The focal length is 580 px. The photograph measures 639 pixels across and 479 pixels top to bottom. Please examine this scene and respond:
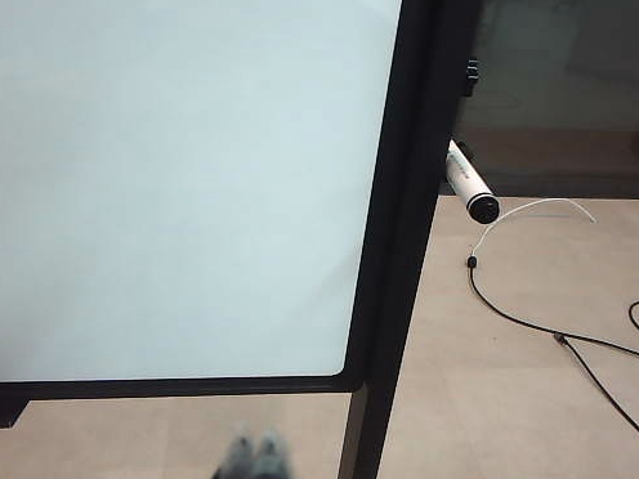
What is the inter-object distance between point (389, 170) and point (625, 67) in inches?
88.13

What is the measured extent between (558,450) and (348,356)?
106.2 cm

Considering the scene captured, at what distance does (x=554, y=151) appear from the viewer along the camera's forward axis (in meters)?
2.33

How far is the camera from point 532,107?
87.28 inches

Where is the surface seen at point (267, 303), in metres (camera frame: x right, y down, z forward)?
(-0.034, 0.042, 0.382)

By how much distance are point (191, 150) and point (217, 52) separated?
0.183ft

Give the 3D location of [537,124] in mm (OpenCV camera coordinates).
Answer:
(836, -442, 2255)

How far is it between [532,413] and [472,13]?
1.26m

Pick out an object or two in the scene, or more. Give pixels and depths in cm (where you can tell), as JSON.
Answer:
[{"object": "thin black cable", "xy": [586, 339]}, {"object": "whiteboard", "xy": [133, 133], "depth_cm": 31.0}, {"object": "pen", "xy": [472, 184], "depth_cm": 31.1}]

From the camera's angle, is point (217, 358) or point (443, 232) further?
point (443, 232)

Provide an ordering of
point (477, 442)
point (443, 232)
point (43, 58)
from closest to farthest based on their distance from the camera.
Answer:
point (43, 58)
point (477, 442)
point (443, 232)

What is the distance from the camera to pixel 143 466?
3.777 ft

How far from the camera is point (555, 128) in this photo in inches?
89.65

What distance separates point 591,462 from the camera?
1257 mm

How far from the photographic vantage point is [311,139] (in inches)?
12.85

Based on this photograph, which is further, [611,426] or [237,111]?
[611,426]

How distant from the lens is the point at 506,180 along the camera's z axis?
235.9cm

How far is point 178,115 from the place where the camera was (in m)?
0.31
